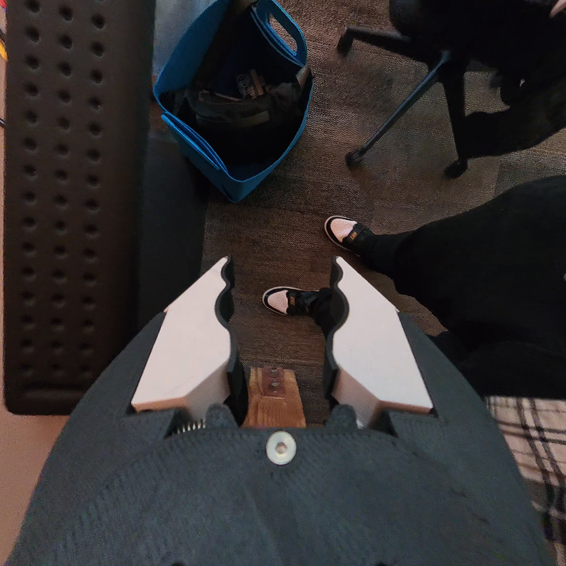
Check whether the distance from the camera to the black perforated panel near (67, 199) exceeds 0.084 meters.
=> Yes
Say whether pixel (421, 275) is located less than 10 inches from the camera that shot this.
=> No
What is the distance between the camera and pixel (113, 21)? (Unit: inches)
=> ~7.8 inches
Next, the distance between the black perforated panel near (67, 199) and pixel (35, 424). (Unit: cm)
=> ~23.0 centimeters
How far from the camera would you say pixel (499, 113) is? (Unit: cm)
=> ~64.1 centimeters
